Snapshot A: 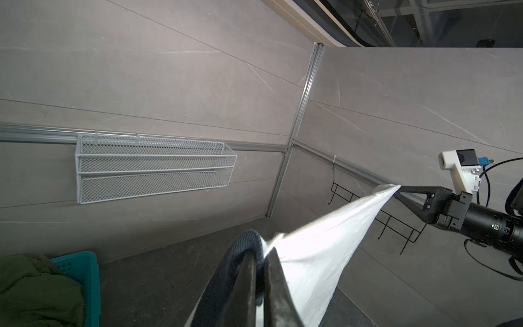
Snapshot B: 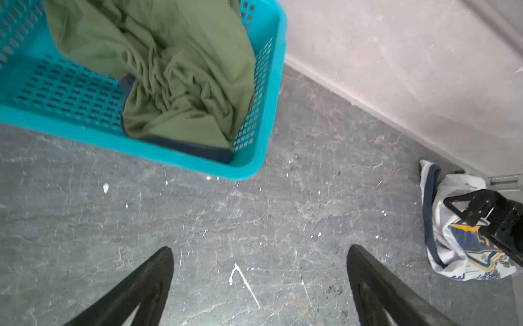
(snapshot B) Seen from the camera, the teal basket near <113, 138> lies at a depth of 0.165m.
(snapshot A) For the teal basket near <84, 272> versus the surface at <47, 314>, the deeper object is the teal basket near <84, 272>.
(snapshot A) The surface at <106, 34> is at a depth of 0.456m.
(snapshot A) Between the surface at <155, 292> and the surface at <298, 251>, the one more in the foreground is the surface at <298, 251>.
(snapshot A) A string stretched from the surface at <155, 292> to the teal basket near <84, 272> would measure 0.201m.
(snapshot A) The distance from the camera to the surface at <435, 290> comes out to 0.594m.
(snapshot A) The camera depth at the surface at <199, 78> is 0.623m.
